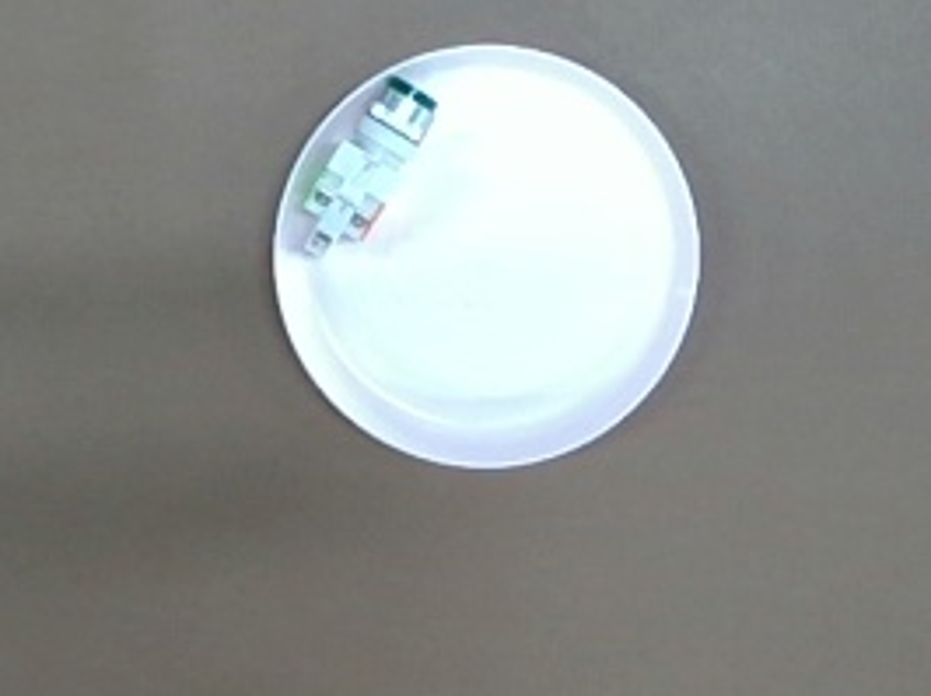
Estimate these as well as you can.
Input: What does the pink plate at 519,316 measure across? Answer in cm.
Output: About 18 cm
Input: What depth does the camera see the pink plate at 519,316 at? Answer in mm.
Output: About 605 mm
